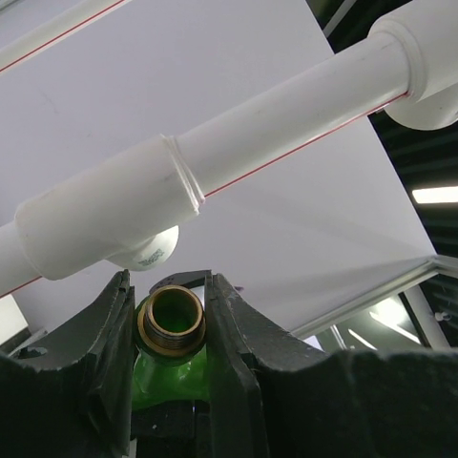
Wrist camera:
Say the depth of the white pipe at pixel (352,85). approximately 11.9 centimeters
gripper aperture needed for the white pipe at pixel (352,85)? approximately 2.1 centimeters
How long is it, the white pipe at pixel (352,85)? approximately 7.7 centimeters
